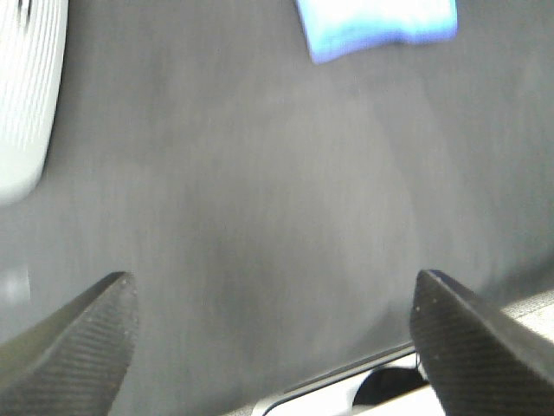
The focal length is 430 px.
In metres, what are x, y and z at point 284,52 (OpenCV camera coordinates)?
(0.010, -0.152, 0.476)

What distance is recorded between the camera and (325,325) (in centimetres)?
41.3

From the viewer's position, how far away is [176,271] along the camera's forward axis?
1.339 feet

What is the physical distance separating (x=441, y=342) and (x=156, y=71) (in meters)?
0.42

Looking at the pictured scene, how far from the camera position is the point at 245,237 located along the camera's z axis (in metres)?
0.42

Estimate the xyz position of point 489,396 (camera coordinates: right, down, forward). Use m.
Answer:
(0.042, 0.040, 0.084)

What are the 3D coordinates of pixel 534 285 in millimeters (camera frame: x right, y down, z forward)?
(269, 100, 449)

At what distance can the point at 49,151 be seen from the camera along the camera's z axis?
0.42 meters

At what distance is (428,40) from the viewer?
1.642 ft

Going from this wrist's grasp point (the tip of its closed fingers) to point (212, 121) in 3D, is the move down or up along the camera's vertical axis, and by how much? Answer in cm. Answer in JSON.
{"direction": "up", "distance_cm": 10.2}

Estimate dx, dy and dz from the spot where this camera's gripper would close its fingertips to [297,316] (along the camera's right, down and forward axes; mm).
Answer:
(21, 91, 291)

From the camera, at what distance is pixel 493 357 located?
8.3 centimetres

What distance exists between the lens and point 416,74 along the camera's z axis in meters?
0.49

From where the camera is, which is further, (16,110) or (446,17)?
(446,17)

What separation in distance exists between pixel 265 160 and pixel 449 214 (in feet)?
0.67

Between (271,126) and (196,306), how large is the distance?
19.6 cm

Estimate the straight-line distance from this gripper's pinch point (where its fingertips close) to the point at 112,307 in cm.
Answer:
4.3

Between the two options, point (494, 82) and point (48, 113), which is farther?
point (494, 82)

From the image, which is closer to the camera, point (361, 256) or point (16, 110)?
point (16, 110)

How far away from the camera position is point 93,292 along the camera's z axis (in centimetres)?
10.1

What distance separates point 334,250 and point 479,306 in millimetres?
339

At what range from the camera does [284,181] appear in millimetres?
442

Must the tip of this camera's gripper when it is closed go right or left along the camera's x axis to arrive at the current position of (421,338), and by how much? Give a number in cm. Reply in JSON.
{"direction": "right", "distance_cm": 3.9}

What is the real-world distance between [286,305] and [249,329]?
4.2cm

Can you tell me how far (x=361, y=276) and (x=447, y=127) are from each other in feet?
0.64
